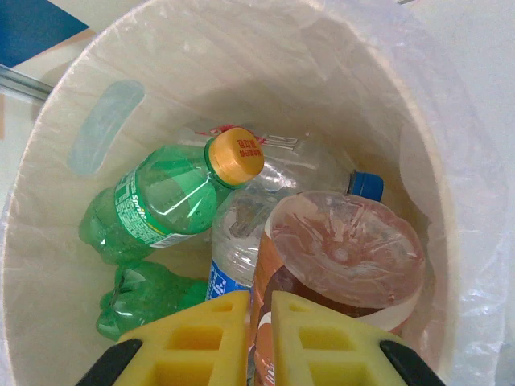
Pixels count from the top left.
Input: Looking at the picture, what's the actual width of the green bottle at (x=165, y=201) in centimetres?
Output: 5.7 cm
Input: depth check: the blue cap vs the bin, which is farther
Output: the blue cap
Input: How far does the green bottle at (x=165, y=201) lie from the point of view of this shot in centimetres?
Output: 18.4 cm
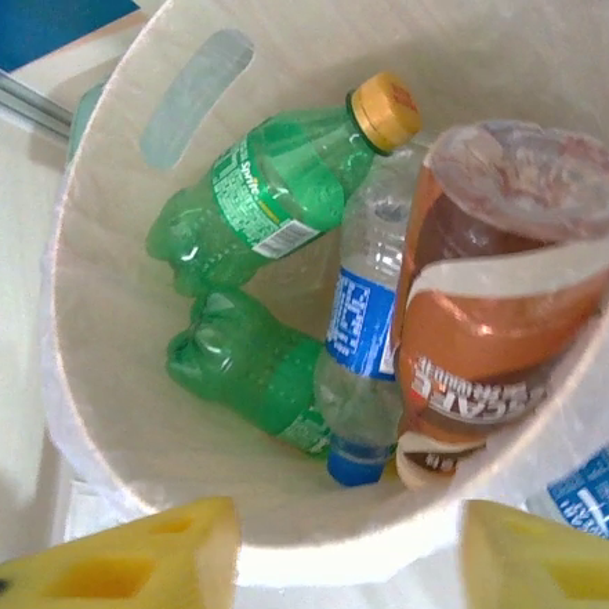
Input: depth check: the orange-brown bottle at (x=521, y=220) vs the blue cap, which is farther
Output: the blue cap
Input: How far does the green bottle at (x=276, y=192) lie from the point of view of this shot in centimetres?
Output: 24.0 cm
